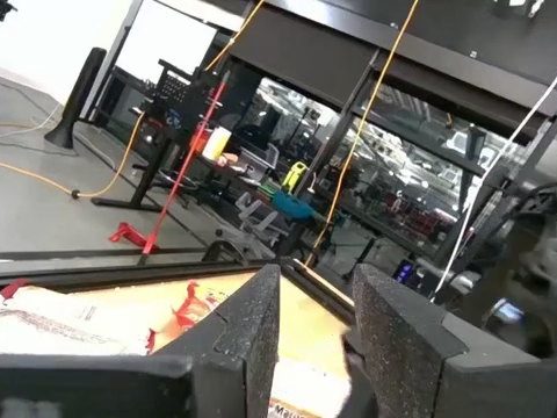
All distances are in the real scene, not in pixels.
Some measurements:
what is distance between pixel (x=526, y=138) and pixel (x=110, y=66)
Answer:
About 3.84 meters.
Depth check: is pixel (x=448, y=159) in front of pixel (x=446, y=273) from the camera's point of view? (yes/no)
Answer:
No.
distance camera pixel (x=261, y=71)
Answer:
About 3.53 meters.
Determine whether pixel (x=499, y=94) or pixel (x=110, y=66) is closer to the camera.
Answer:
Pixel (x=499, y=94).
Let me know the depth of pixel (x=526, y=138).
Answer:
About 2.94 meters.
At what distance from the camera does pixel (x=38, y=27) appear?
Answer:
About 3.71 meters.
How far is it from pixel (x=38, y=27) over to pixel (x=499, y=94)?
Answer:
About 4.25 meters.
